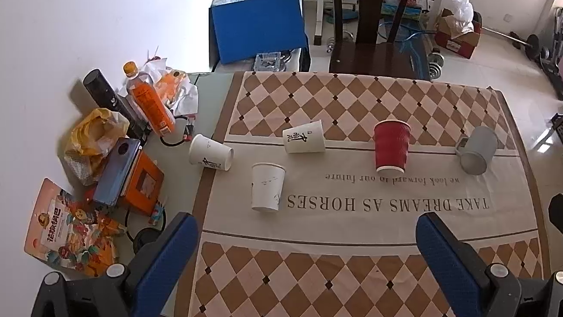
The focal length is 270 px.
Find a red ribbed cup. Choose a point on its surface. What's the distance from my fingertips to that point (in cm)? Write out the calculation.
Where the fingertips would meet: at (304, 205), depth ≈ 13.1 cm
Red ribbed cup: at (390, 134), depth ≈ 55.6 cm
Ahead = object depth − fingertip depth = 55.6 − 13.1 = 42.5 cm
Right of the fingertips ≈ 18.6 cm
Down from the fingertips ≈ -3.8 cm
Total distance = √(ahead² + right² + down²) = √(42.5² + 18.6² + (-3.8)²) = 46.5 cm
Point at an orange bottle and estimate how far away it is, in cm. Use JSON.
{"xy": [160, 117], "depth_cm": 59.7}
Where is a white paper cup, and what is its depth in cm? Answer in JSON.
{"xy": [211, 154], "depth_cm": 55.8}
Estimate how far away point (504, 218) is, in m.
0.500
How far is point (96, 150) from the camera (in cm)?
44.6
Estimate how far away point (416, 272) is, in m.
0.454
